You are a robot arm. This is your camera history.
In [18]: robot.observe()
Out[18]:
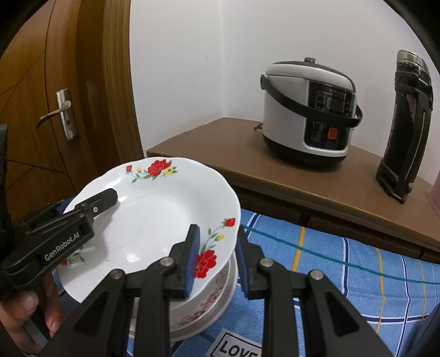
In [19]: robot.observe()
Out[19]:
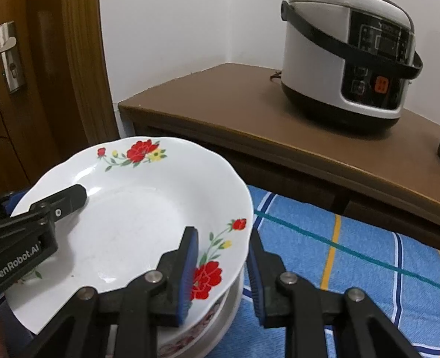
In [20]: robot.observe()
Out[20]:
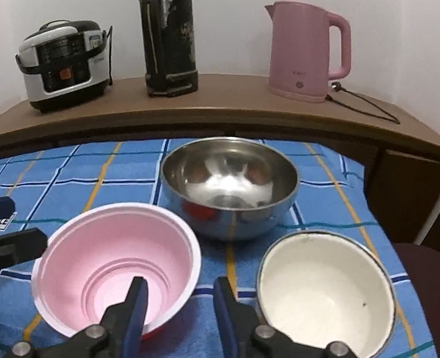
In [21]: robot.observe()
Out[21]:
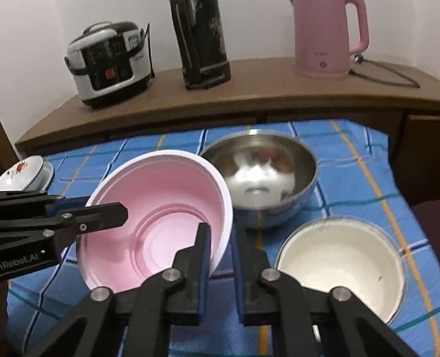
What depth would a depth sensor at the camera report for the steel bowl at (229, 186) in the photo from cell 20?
Around 26.6 centimetres.
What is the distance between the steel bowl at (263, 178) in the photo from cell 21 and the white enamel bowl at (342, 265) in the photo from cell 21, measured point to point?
Straight line: 13.3 centimetres.
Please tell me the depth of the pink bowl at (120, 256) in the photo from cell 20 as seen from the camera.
It's roughly 18.6 centimetres from the lens.
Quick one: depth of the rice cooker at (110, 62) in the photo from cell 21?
The camera is 45.0 centimetres from the rice cooker at (110, 62) in the photo from cell 21.
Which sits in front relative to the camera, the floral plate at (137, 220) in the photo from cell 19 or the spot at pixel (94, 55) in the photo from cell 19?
The floral plate at (137, 220) in the photo from cell 19 is nearer.
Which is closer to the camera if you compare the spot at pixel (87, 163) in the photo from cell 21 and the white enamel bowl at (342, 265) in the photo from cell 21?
The white enamel bowl at (342, 265) in the photo from cell 21 is closest.
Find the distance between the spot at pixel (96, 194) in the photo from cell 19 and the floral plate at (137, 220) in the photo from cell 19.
It's about 4.9 centimetres.
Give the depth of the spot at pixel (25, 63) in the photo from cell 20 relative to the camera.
It's about 38.5 centimetres away.
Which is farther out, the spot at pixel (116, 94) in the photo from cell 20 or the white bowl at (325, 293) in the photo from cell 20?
The spot at pixel (116, 94) in the photo from cell 20 is deeper.
